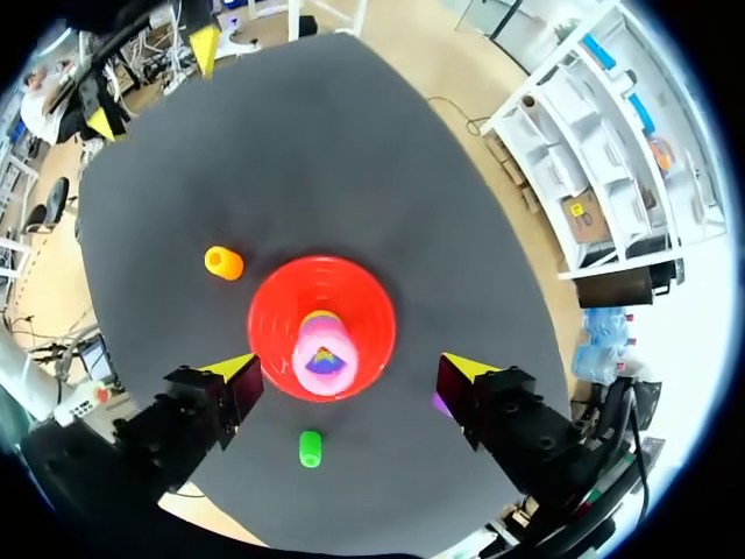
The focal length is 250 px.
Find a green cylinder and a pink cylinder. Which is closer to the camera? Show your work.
Green cylinder: at (309, 439), depth ≈ 24.8 cm
Pink cylinder: at (324, 355), depth ≈ 12.4 cm
Depths: 12.4 < 24.8
Closer to the camera: pink cylinder
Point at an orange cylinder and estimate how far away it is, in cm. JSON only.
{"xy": [224, 262], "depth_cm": 22.5}
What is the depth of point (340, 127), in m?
0.32
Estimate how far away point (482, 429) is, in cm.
6.3
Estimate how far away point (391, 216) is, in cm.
31.5
